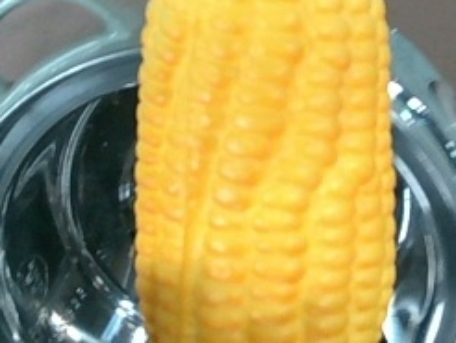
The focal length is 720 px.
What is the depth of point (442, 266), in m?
0.311
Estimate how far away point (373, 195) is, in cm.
11.5
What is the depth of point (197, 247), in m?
0.111
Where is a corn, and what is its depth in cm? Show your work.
Pixel: (264, 169)
Edges: (138, 122), (389, 118)
Span in pixels = √((389 - 138)² + (122 - 118)²) = 251 px
Actual span ≈ 4.0 cm
Depth = focal length × actual span / span in pixels = 720 × 4.0 / 251 = 11.5 cm
